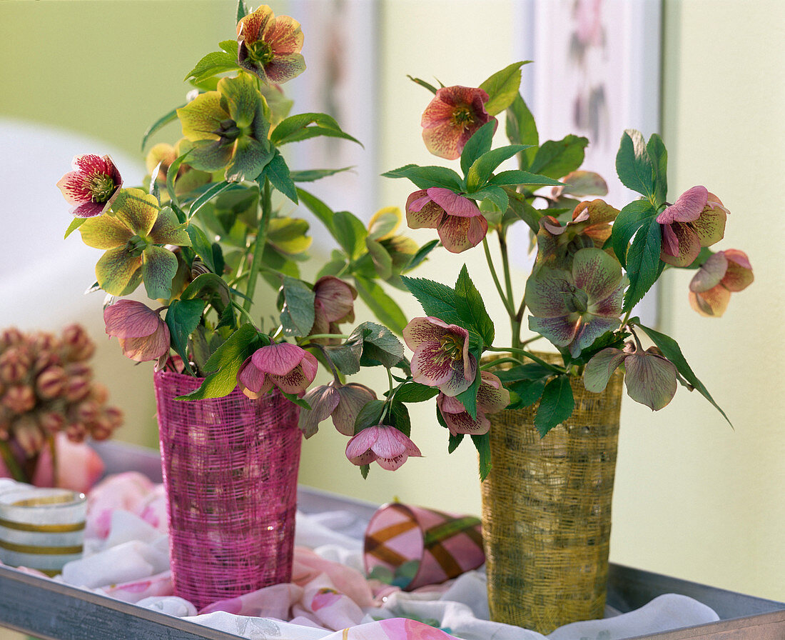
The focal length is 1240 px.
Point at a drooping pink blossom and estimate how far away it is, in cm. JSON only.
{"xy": [691, 226], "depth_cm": 78.3}
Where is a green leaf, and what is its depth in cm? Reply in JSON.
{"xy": [680, 363], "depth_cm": 79.9}
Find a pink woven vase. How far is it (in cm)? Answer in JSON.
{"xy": [228, 489], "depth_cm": 87.2}
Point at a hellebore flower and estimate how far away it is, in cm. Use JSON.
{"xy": [135, 244], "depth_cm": 81.5}
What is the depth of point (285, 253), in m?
0.982
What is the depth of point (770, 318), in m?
0.990
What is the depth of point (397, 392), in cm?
80.4
